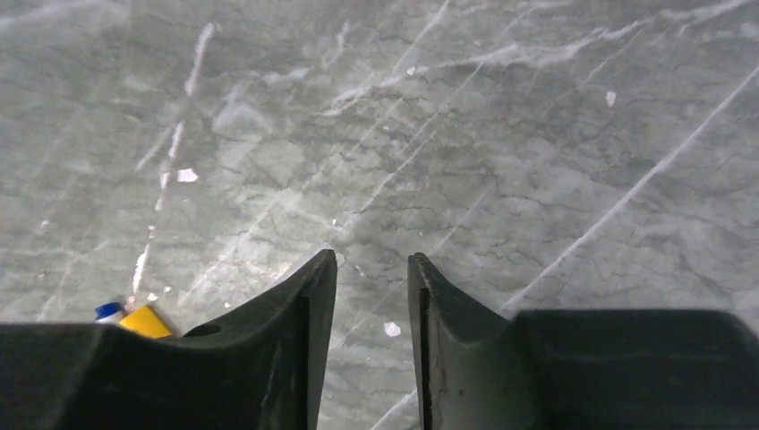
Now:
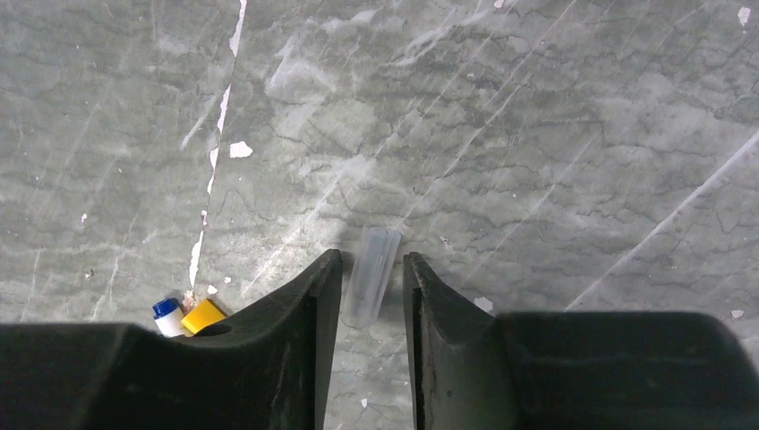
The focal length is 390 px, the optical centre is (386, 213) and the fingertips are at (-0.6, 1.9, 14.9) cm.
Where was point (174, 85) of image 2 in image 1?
[135, 116]
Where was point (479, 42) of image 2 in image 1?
[393, 101]
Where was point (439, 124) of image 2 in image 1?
[358, 167]
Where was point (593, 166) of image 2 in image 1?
[489, 213]
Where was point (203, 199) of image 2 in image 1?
[151, 215]
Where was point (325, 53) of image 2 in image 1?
[264, 100]
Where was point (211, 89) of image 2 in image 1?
[166, 122]
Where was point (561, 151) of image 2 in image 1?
[461, 198]
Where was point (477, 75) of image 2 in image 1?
[391, 128]
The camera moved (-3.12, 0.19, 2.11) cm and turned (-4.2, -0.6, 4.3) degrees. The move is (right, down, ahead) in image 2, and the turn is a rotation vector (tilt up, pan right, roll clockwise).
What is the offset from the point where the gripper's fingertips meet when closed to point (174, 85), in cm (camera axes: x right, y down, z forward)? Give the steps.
In image 1: (135, 116)
Lens distortion: small
With the camera's turn undone = (135, 116) rotated by (4.2, 0.6, -4.3) degrees = (128, 105)
Parallax in x = 128 - 174 = -46 px
Pixels from centre = 128 - 386 = -258 px
Depth = (focal length * move right - pixels from centre * move ahead) / parallax = (390 * (-3.12) - (-258) * 2.11) / (-46) = (-1216.8 - (-544.38)) / (-46) = -672.42 / (-46) = 14.6 cm
Right of the camera = (x - centre x) * depth / focal length = (174 - 386) * 14.6 / 390 = -7.9 cm
Down from the camera = (y - centre y) * depth / focal length = (85 - 213) * 14.6 / 390 = -4.8 cm
Offset = (right, down, depth) - fingertips = (-7.9, -4.8, 14.6) - (-0.6, 1.9, 14.9) = (-7.3, -6.7, -0.3) cm
If I closed now, would that point be between the fingertips? no
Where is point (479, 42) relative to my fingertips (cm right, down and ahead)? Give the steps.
In image 1: (393, 101)
Lens distortion: small
With the camera's turn undone = (393, 101) rotated by (4.2, 0.6, -4.3) degrees = (388, 69)
Parallax in x = 388 - 479 = -91 px
Pixels from centre = 388 - 386 = 2 px
Depth = (focal length * move right - pixels from centre * move ahead) / parallax = (390 * (-3.12) - 2 * 2.11) / (-91) = (-1216.8 - 4.22) / (-91) = -1221.02 / (-91) = 13.4 cm
Right of the camera = (x - centre x) * depth / focal length = (479 - 386) * 13.4 / 390 = 3.2 cm
Down from the camera = (y - centre y) * depth / focal length = (42 - 213) * 13.4 / 390 = -5.9 cm
Offset = (right, down, depth) - fingertips = (3.2, -5.9, 13.4) - (-0.6, 1.9, 14.9) = (3.8, -7.8, -1.5) cm
If I closed now, would that point be between the fingertips? no
